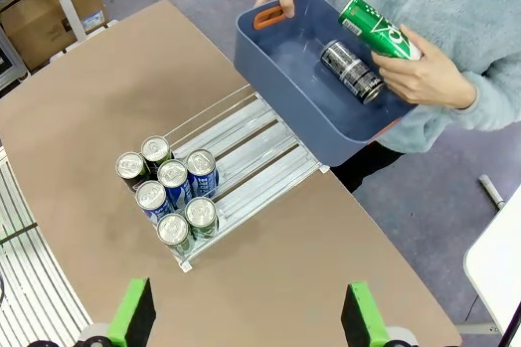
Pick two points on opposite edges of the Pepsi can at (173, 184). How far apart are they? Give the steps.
Actual span: about 4.3 cm
Opposite edges: (165, 189), (187, 178)
Apparent span = sqrt((187 - 165)^2 + (189 - 178)^2) = 25 px
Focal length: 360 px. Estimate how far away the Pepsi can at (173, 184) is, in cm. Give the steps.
Distance = focal length * actual span / apparent span = 360 * 4.3 / 25 = 61.9 cm
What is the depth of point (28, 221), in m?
0.83
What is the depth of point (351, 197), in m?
0.75
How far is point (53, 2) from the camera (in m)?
1.60
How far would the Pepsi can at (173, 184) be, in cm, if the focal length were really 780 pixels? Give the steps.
Distance = focal length * actual span / apparent span = 780 * 4.3 / 25 = 134.2 cm
